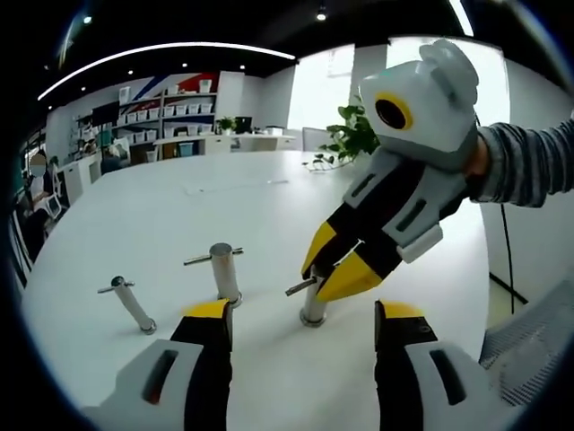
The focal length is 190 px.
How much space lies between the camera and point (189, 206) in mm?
340

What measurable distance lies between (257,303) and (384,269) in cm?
12.5

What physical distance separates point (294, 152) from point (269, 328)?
3.883 feet

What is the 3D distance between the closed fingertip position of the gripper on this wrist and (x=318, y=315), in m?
0.051

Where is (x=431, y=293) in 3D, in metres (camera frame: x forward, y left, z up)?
(0.199, -0.181, -0.100)

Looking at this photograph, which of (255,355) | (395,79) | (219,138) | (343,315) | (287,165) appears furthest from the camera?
(219,138)

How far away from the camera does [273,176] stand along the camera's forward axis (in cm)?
58.7

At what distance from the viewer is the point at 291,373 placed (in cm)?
11.2

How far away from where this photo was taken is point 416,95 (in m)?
0.067

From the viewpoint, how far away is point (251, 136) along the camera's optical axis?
3054 millimetres

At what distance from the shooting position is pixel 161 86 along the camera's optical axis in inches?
122.36

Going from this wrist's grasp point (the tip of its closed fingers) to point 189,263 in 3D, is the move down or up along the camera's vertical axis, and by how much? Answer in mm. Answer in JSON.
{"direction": "up", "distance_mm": 24}

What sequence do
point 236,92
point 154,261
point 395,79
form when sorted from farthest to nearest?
point 236,92, point 154,261, point 395,79

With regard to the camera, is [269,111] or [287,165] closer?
[287,165]

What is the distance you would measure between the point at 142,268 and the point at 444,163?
31.4 centimetres

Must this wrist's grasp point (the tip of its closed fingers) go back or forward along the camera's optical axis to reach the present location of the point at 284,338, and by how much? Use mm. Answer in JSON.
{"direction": "forward", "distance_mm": 27}

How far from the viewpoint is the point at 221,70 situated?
3.824 m

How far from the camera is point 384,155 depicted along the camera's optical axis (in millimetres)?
137

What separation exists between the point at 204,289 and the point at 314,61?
4.638 meters

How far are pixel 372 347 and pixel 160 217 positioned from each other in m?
0.379

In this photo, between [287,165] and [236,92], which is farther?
[236,92]

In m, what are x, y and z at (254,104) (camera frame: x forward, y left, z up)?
(4.787, 1.321, 3.414)

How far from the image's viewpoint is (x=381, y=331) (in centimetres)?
7.4

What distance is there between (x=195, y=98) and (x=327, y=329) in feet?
18.258

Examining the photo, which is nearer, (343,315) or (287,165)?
(343,315)

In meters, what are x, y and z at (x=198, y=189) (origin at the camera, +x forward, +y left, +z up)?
(0.430, 0.254, 0.078)

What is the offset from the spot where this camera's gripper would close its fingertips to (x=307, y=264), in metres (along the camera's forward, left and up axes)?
(0.032, -0.003, 0.023)
